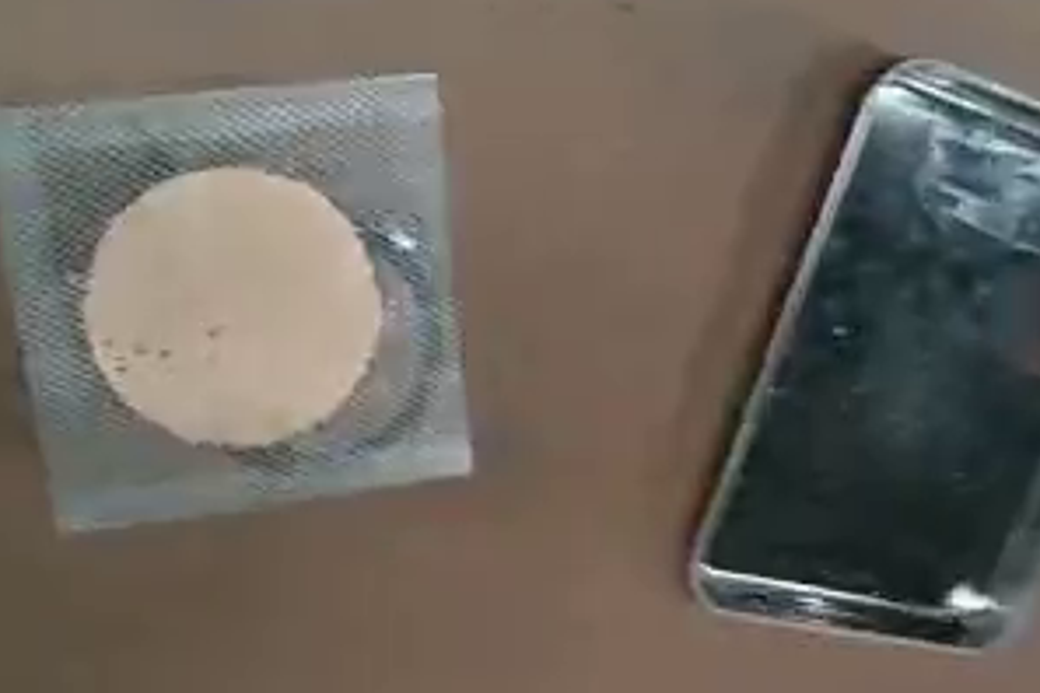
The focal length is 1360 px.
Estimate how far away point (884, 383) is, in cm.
64.1
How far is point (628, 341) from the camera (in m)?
0.58
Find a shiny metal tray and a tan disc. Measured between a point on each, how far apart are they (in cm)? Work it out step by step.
Shiny metal tray: at (999, 257), depth: about 63.8 cm
Tan disc: at (229, 292), depth: about 38.9 cm
Difference in the image plane: about 29.7 cm
Depth difference = 63.8 - 38.9 = 24.9 cm
Total distance = sqrt(difference in the image plane^2 + depth difference^2) = sqrt(29.7^2 + 24.9^2) = 38.8 cm
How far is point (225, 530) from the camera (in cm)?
54.9
